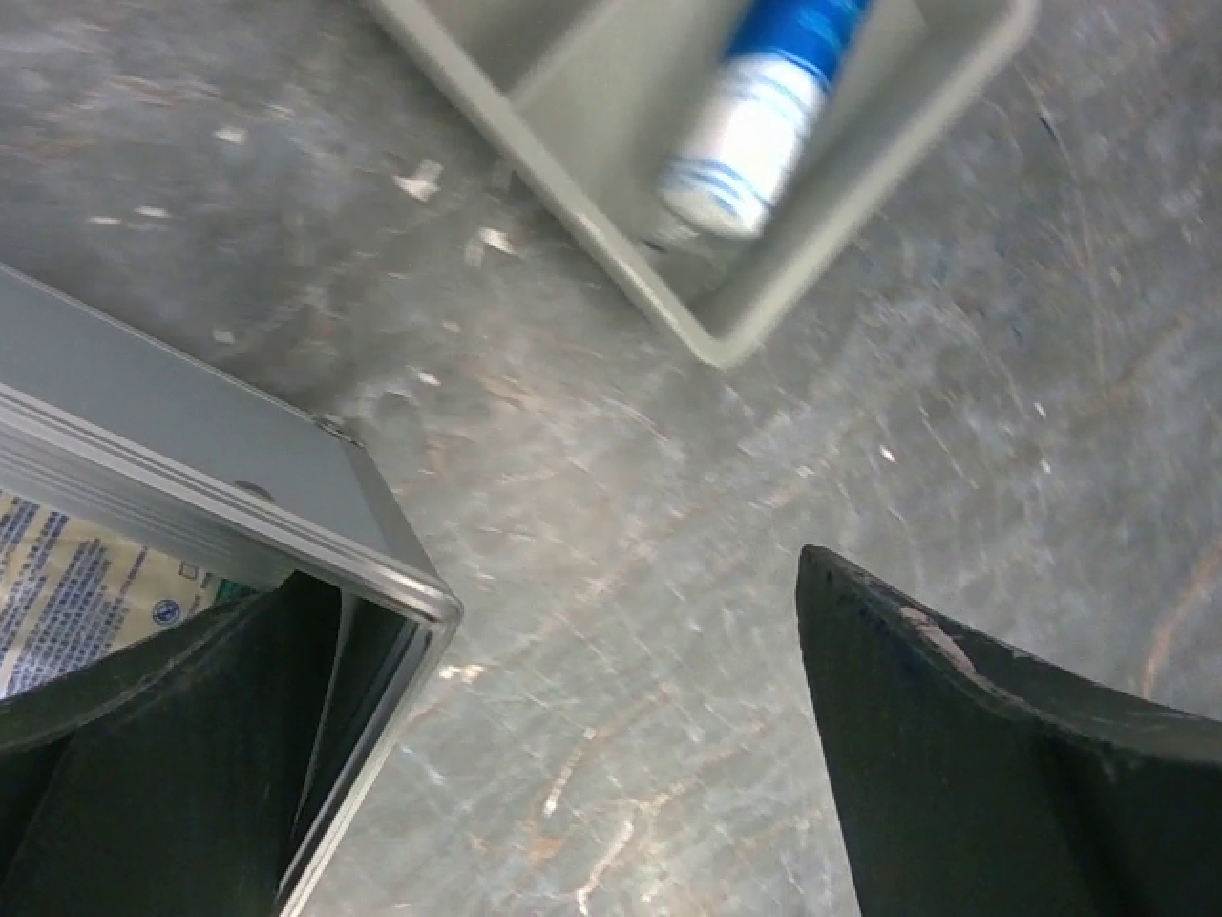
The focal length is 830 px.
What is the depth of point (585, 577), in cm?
26.1
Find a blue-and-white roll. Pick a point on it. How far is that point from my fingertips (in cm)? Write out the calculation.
Where the fingertips would meet: at (565, 564), depth ≈ 14.9 cm
Blue-and-white roll: at (734, 161), depth ≈ 21.0 cm
Forward = object depth - fingertip depth = 21.0 - 14.9 = 6.1 cm
Right of the fingertips ≈ 4.2 cm
Down from the fingertips ≈ -9.5 cm
Straight-line distance = sqrt(forward^2 + right^2 + down^2) = sqrt(6.1^2 + 4.2^2 + (-9.5)^2) = 12.0 cm
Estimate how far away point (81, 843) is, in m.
0.07
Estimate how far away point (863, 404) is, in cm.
28.4
